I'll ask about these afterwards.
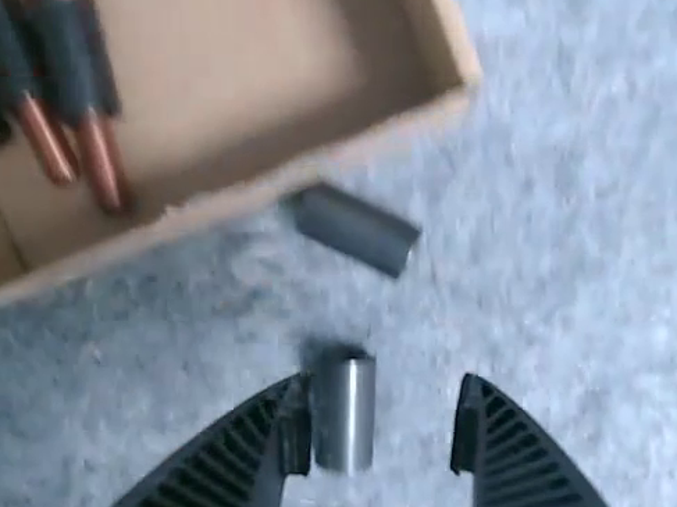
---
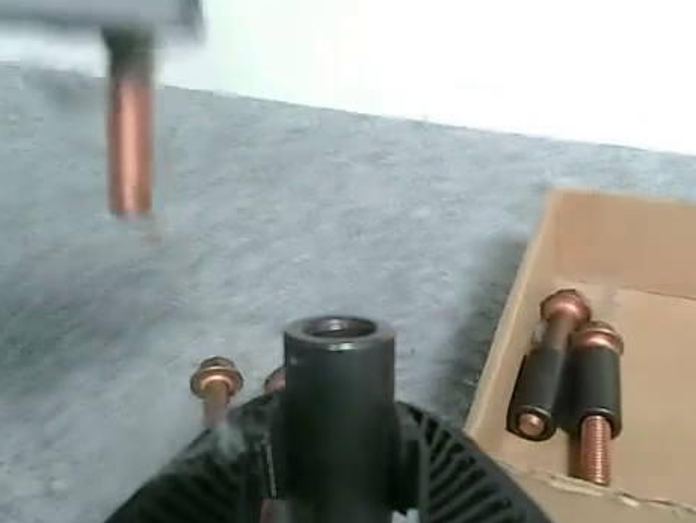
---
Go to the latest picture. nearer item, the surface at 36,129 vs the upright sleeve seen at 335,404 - the upright sleeve seen at 335,404
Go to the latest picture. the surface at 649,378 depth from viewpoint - 0.265 metres
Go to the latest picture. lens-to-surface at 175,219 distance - 0.384 metres
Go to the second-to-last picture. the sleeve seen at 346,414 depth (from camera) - 0.183 metres
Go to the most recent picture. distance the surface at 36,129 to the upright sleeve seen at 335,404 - 0.451 metres
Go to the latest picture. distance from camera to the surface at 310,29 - 0.492 metres
